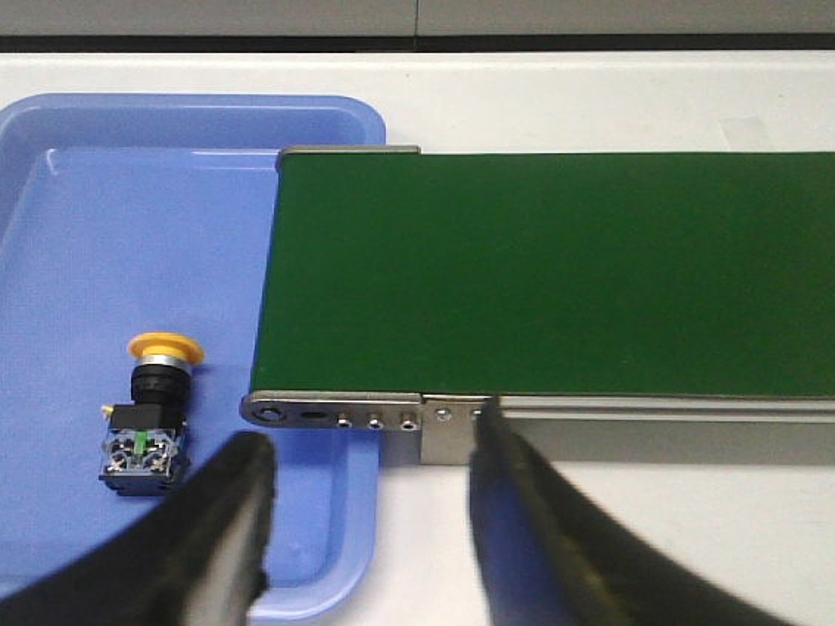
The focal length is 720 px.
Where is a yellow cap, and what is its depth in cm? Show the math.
Pixel: (180, 346)
Edge pixels: (130, 341), (202, 351)
Apparent span = √((202 - 130)² + (351 - 341)²) = 73 px
Actual span ≈ 3.6 cm
Depth = focal length × actual span / apparent span = 720 × 3.6 / 73 = 35.5 cm
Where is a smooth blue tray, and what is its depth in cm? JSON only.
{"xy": [108, 217], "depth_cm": 46.5}
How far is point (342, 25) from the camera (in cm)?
54.2
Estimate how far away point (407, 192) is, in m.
0.381
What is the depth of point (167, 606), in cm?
7.3
